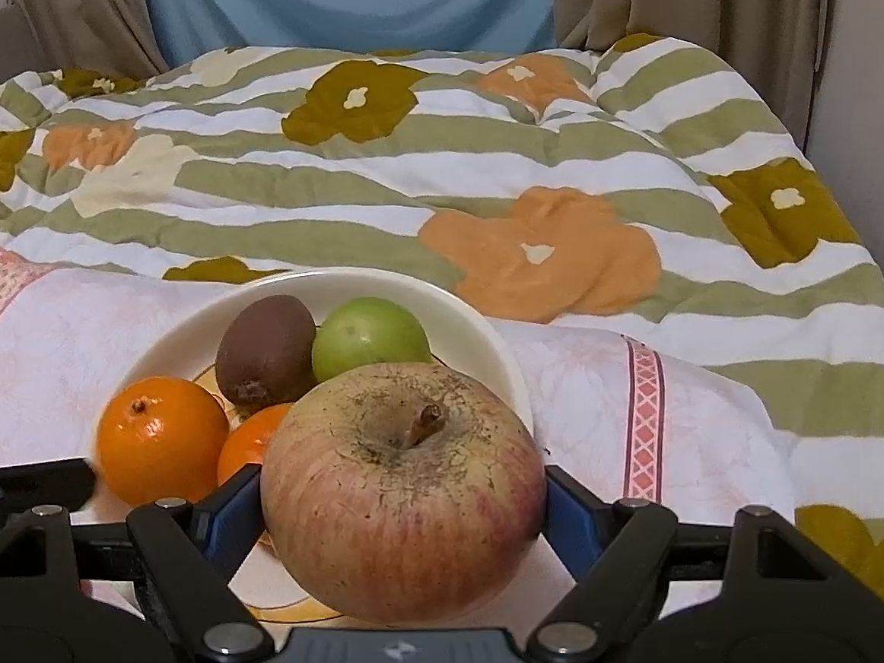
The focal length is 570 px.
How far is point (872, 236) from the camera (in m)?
0.752
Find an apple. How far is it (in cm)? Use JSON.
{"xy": [404, 483], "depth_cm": 10.6}
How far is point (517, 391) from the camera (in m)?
0.228
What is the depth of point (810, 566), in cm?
6.3
